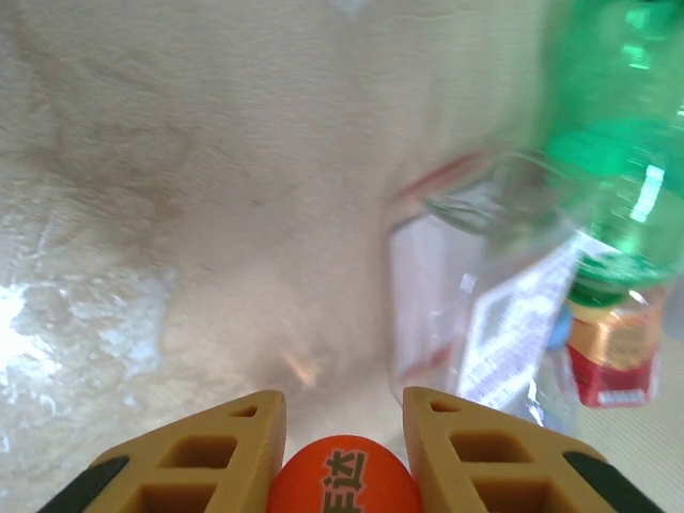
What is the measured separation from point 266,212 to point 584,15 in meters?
0.12

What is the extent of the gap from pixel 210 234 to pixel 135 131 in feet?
0.10

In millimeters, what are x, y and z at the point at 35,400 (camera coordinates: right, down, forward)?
(-75, 36, 103)

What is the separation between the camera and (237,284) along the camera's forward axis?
12.0cm

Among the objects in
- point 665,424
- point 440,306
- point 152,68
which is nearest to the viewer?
point 152,68

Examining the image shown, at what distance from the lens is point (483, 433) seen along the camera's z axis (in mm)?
70

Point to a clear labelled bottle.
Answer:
[481, 299]

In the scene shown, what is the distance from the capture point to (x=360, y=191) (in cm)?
12.7

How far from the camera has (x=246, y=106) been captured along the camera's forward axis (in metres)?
0.09

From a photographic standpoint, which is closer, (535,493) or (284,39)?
(535,493)

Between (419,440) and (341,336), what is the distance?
96 millimetres

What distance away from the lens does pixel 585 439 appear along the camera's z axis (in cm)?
46.2

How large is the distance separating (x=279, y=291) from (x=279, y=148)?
4.7cm

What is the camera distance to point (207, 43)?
0.268 ft

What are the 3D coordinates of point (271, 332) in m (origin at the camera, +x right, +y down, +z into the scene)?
(-0.022, 0.026, 0.139)

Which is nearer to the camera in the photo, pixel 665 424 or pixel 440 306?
pixel 440 306

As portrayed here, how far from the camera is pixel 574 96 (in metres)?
0.16

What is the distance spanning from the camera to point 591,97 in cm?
15.3
